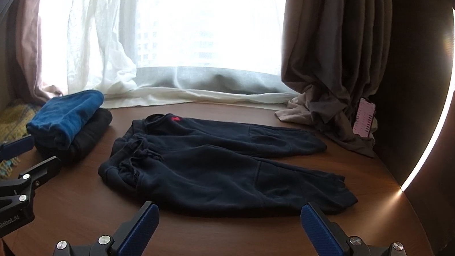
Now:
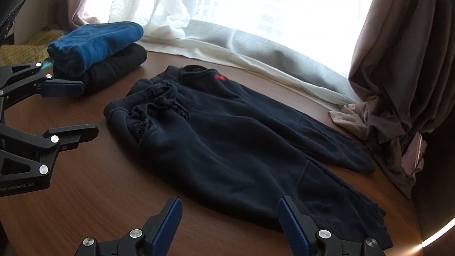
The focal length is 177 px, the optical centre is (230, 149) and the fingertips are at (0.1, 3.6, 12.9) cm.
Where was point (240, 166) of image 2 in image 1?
[209, 182]
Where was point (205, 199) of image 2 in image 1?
[190, 211]
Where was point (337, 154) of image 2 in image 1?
[286, 147]
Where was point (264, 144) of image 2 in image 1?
[221, 161]
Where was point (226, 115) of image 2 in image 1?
[188, 149]
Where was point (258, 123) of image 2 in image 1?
[213, 147]
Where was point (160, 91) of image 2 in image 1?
[135, 145]
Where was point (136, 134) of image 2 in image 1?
[132, 183]
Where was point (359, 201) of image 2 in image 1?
[314, 177]
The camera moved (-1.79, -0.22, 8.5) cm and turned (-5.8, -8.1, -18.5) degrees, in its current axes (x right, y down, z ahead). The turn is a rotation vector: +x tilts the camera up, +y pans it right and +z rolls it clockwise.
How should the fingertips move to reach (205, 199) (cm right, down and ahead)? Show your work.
In image 1: (190, 211)
Lens distortion: too large to triangulate
Estimated depth ≈ 17.7 cm
Right of the camera ≈ -2.5 cm
Down from the camera ≈ 5.2 cm
From the fingertips = (right, down, depth) - fingertips = (-2.5, 5.2, 17.7) - (0.1, 3.6, 12.9) = (-2.6, 1.6, 4.8) cm
If I closed now, would that point be between the fingertips? no
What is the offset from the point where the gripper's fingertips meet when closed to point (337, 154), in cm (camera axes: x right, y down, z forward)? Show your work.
In image 1: (286, 147)
Lens distortion: too large to triangulate
Estimated depth ≈ 29.7 cm
Right of the camera ≈ 20.7 cm
Down from the camera ≈ 0.9 cm
From the fingertips = (right, down, depth) - fingertips = (20.7, 0.9, 29.7) - (0.1, 3.6, 12.9) = (20.6, -2.7, 16.8) cm
If I closed now, would that point be between the fingertips? no
